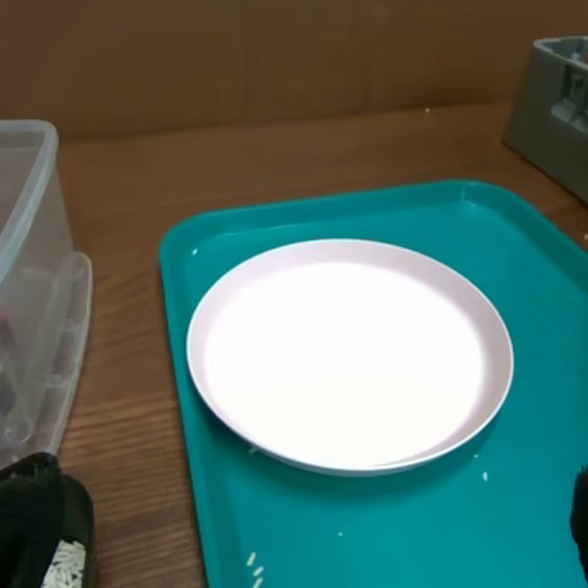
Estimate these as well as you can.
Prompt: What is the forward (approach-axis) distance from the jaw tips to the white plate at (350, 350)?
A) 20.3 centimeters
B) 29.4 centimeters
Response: A) 20.3 centimeters

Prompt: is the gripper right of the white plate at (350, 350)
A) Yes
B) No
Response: B) No

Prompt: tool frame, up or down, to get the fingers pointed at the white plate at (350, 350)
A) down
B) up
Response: A) down

